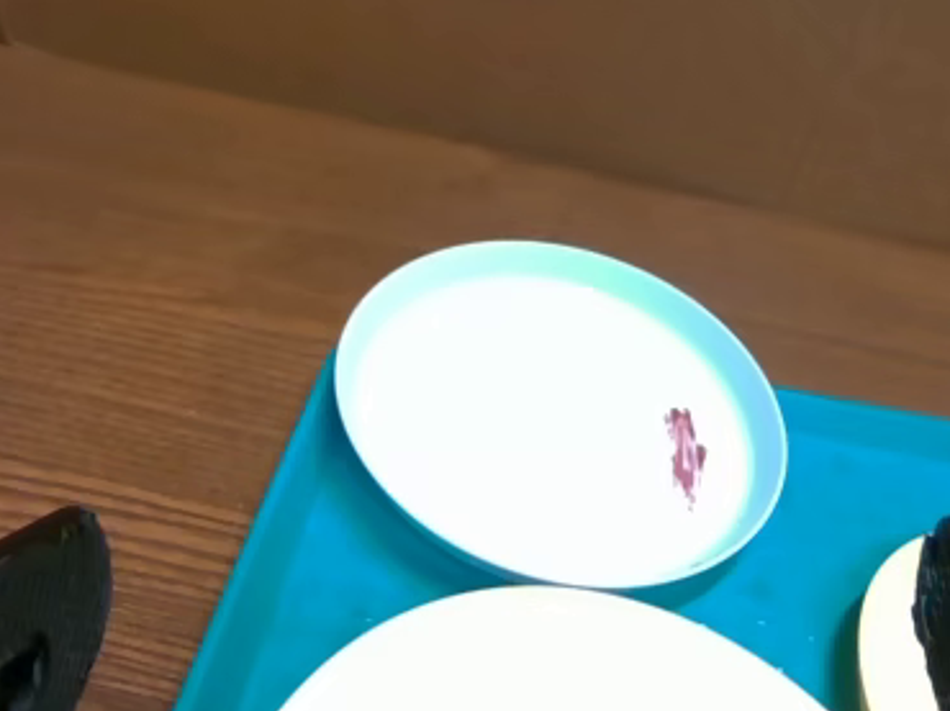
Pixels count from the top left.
Prompt: Is the plate located at column 566, row 427 still farther away than 13 cm along the line the tool tip is pointing? Return a boolean.
Response: true

Prompt: How far to the left or right of where the gripper is pointing is the plate located at column 566, row 427? (in cm) A rough figure will do.
Response: 2 to the right

